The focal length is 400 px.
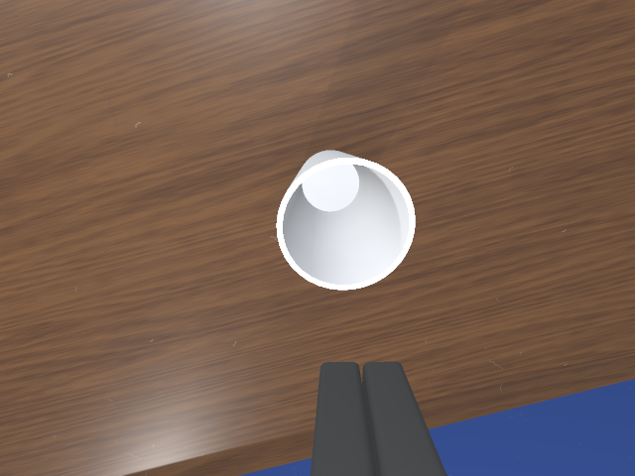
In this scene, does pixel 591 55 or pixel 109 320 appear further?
pixel 109 320

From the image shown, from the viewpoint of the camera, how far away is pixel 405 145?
289 millimetres

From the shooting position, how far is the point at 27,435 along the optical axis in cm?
36.5

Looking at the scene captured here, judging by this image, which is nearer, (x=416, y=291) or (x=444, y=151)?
(x=444, y=151)

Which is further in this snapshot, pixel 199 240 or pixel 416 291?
pixel 416 291

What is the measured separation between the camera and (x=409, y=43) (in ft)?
0.874

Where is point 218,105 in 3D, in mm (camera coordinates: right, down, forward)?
(-69, -92, 274)

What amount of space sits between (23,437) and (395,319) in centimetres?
35.8

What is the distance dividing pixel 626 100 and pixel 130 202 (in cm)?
37.0

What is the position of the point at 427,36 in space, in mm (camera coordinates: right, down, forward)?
(74, -136, 265)

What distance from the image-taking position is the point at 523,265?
0.327 m

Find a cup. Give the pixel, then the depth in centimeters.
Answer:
(344, 221), 27.9 centimeters

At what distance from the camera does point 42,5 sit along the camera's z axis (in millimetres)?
250

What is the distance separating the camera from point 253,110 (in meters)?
0.277

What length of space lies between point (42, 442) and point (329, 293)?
1.005 ft

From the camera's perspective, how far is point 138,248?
1.009 ft

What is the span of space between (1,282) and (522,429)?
0.711 meters

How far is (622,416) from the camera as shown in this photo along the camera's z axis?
60.4 cm
